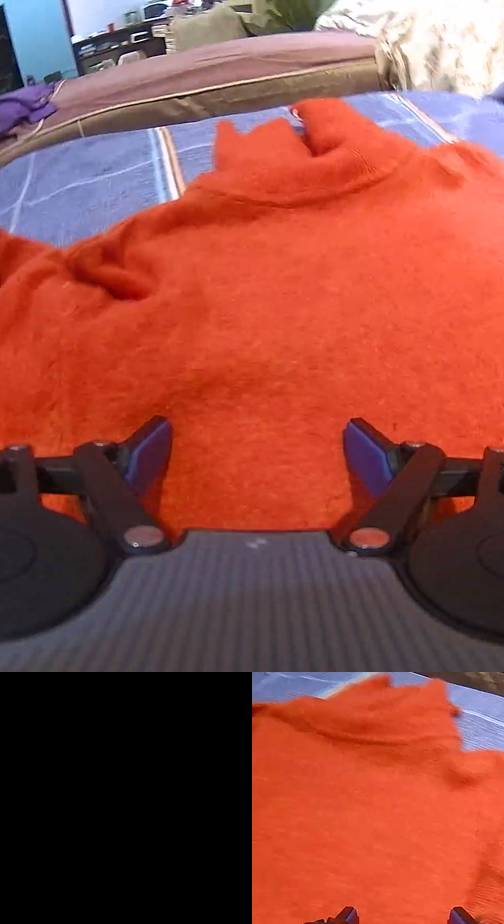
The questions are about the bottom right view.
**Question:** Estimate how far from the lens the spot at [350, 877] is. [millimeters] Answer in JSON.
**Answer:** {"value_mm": 193}

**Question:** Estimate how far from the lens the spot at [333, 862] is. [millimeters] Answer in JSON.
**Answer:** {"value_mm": 202}

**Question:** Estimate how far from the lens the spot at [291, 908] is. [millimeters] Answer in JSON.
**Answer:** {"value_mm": 176}

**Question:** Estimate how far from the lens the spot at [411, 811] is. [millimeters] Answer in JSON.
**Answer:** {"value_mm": 235}

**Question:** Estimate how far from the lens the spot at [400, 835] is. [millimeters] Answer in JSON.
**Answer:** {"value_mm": 217}

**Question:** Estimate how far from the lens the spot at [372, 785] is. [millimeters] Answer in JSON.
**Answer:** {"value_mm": 260}

